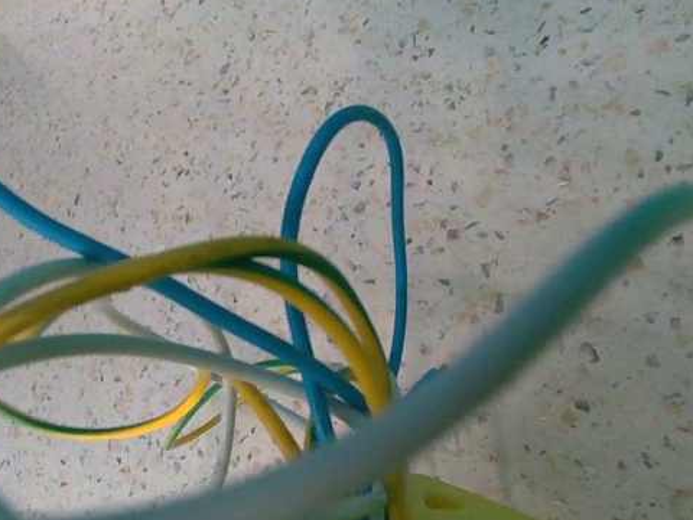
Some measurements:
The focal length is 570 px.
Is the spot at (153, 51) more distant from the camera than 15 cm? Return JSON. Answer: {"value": true}
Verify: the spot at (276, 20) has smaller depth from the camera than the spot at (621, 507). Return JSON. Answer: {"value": false}
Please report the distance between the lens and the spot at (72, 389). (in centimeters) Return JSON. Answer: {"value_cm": 20.3}
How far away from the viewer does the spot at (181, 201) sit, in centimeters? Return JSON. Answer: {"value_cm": 19.6}
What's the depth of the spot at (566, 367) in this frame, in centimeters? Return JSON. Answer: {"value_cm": 11.1}
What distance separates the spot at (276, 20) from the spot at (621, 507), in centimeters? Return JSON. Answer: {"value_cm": 17.2}
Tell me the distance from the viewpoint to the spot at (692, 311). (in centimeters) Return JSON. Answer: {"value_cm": 10.1}
